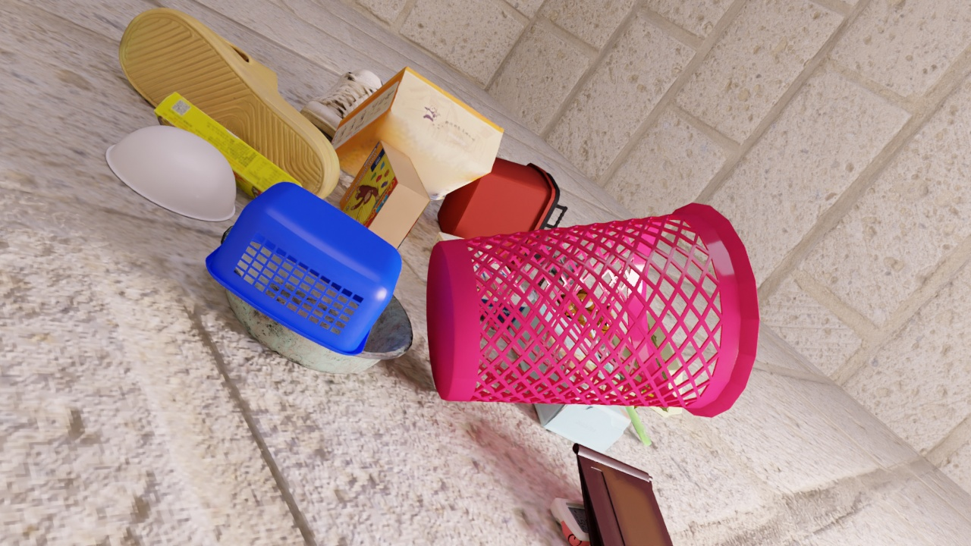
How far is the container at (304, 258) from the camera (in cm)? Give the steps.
Endpoints: (236, 220), (382, 313)
Physical size: about 11.5 cm
Size in the image = sqrt((382 - 236)^2 + (313 - 220)^2) = 173 px
Focal length: about 700 px
Distance from the camera = focal length * physical size / size in the image = 700 * 11.5 / 173 = 46.5 cm
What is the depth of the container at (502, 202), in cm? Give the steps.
Endpoints: (437, 220), (567, 206)
Physical size: about 18.6 cm
Size in the image = sqrt((567 - 437)^2 + (220 - 206)^2) = 131 px
Distance from the camera = focal length * physical size / size in the image = 700 * 18.6 / 131 = 99.4 cm
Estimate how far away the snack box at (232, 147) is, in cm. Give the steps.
Endpoints: (159, 103), (270, 186)
Physical size: about 13.0 cm
Size in the image = sqrt((270 - 159)^2 + (186 - 103)^2) = 139 px
Distance from the camera = focal length * physical size / size in the image = 700 * 13.0 / 139 = 65.5 cm
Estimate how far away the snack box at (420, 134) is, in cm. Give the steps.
Endpoints: (366, 99), (487, 174)
Physical size: about 17.8 cm
Size in the image = sqrt((487 - 366)^2 + (174 - 99)^2) = 142 px
Distance from the camera = focal length * physical size / size in the image = 700 * 17.8 / 142 = 87.7 cm
